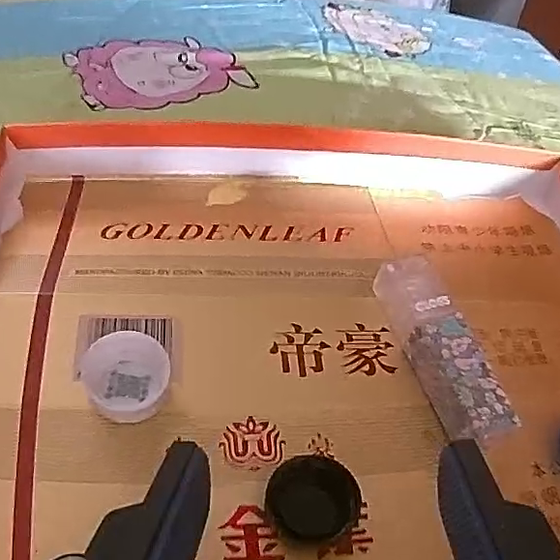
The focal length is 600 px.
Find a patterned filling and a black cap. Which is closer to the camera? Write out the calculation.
Patterned filling: pixel (456, 357), depth ≈ 21.0 cm
Black cap: pixel (312, 502), depth ≈ 17.8 cm
Depths: 17.8 < 21.0
Answer: black cap
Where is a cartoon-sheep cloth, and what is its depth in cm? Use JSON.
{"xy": [141, 76], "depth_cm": 35.4}
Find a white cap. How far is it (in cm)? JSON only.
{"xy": [124, 376], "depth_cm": 18.9}
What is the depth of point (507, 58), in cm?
48.6
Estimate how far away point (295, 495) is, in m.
0.178
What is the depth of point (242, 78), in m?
0.367
